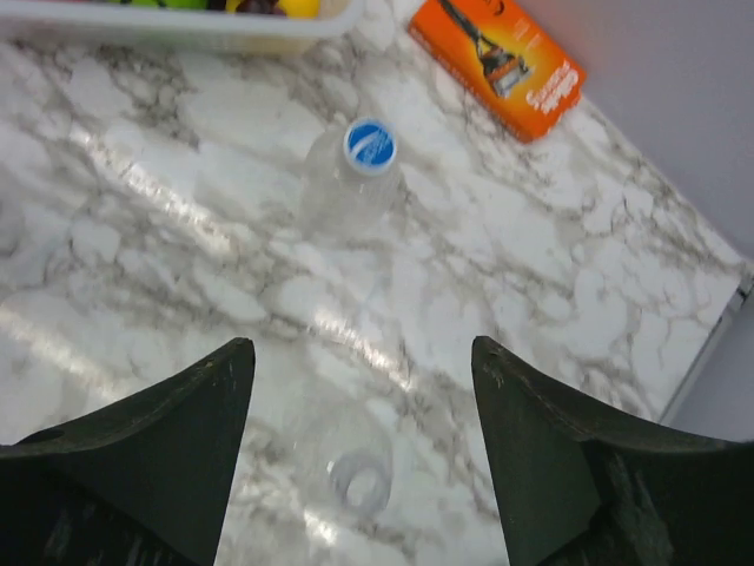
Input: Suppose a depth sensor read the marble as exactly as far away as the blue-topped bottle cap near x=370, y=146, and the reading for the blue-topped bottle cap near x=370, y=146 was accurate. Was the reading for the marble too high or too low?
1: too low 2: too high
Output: 1
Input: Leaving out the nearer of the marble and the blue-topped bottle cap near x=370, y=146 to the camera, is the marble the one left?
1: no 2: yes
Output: 2
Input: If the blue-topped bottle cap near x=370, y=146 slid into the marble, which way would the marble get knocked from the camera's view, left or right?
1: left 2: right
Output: 1
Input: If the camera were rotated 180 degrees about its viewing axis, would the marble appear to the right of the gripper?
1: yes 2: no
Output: 1
